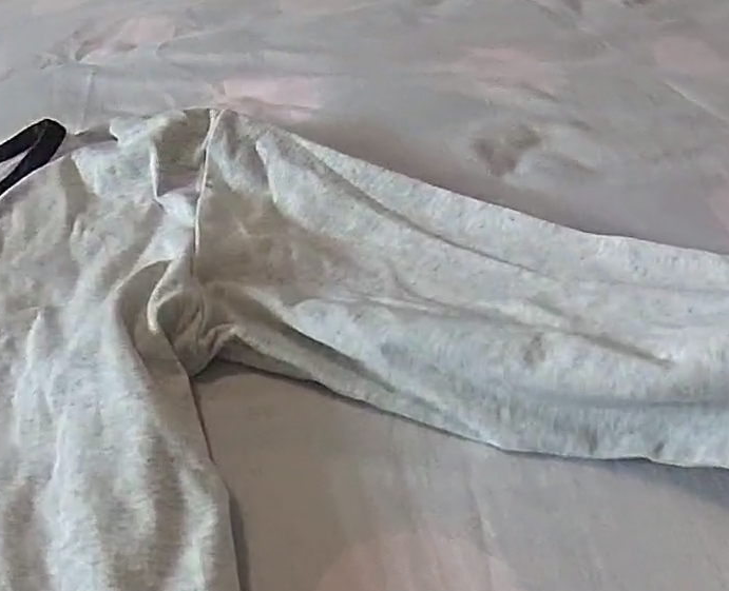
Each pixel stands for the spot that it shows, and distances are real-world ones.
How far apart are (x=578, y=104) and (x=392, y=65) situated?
11.8 cm

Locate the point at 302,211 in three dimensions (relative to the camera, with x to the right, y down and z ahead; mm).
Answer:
(-28, -40, 368)

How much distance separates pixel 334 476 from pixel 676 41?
44.4cm

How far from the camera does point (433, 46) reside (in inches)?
20.11

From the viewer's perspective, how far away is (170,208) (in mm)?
374

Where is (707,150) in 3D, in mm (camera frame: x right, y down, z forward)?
(192, -89, 411)

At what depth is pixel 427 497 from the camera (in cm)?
24.8

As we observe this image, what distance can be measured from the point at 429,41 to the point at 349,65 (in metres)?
0.07

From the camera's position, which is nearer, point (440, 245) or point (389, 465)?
point (389, 465)

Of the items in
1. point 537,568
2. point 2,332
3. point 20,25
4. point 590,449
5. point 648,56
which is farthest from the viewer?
point 20,25

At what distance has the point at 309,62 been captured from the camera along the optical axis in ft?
1.64

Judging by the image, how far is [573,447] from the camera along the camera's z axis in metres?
0.26

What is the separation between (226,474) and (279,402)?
3.5cm

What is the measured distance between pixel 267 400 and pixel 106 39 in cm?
41.7

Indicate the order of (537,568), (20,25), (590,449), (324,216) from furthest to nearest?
(20,25) → (324,216) → (590,449) → (537,568)

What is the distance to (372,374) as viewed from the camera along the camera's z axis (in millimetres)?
288

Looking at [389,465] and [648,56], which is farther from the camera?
[648,56]

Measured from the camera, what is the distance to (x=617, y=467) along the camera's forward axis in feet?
0.83

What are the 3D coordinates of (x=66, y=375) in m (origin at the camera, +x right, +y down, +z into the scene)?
(-0.115, 0.029, 0.292)

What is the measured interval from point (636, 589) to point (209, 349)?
0.17m

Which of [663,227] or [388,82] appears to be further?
[388,82]

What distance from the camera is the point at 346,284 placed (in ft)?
1.07

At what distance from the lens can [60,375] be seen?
0.29 metres
